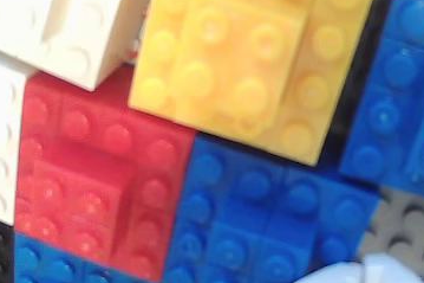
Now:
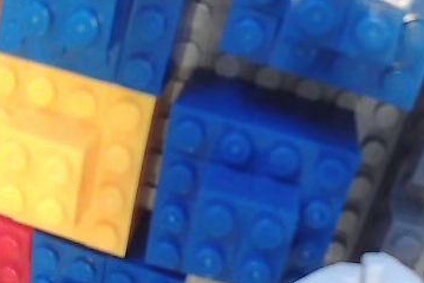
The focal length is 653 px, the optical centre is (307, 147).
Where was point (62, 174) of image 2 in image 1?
[272, 48]
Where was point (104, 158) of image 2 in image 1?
[312, 40]
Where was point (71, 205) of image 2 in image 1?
[278, 87]
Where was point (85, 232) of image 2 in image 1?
[272, 133]
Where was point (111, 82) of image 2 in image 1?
out of view
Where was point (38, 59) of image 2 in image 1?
out of view
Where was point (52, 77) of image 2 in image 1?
out of view
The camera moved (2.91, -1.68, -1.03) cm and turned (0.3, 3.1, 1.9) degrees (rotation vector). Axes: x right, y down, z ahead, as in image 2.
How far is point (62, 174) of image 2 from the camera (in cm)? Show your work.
Same point in image 1: (272, 48)
Lens distortion: too large to triangulate
Depth ~ 9.6 cm
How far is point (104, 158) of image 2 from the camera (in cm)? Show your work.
Same point in image 1: (312, 40)
Lens distortion: too large to triangulate
Depth ~ 10.4 cm
